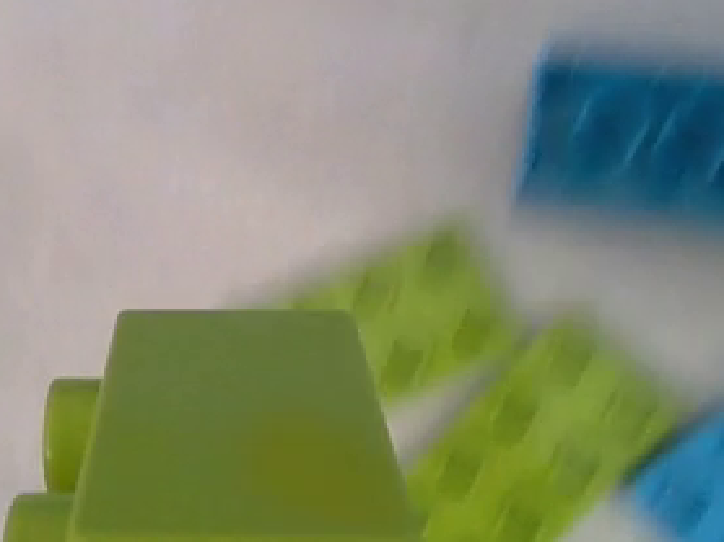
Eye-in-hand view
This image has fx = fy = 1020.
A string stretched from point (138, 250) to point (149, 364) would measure 17.4cm.
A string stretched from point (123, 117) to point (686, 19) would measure 13.0cm.
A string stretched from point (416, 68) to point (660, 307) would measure 7.5cm.
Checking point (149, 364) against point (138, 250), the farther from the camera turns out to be point (138, 250).
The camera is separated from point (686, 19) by 23.7cm.
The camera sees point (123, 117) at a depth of 24.6cm.
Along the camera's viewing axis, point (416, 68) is 24.1cm out.
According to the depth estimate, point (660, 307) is 23.2cm from the camera.
